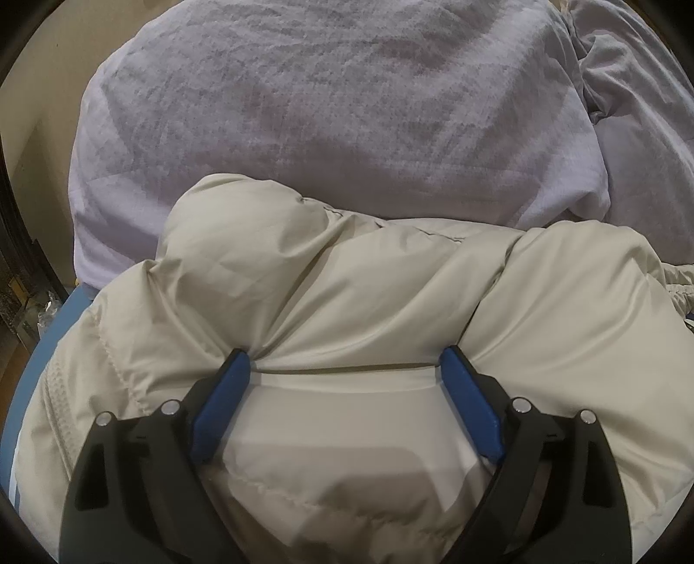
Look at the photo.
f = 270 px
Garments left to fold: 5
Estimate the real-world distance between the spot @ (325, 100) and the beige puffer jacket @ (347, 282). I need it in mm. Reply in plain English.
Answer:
Close to 105 millimeters.
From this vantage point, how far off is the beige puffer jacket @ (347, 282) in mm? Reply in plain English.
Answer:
About 105 millimeters.
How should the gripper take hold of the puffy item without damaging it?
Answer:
Pinch a fold of fabric gently.
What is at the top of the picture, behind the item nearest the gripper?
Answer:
It is a large, wrinkled, pale lilac piece of fabric.
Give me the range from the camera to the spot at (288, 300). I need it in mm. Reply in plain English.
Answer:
Roughly 107 millimeters from the viewpoint.
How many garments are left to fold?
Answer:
There are 5 garments left to fold.
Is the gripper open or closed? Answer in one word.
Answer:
Open
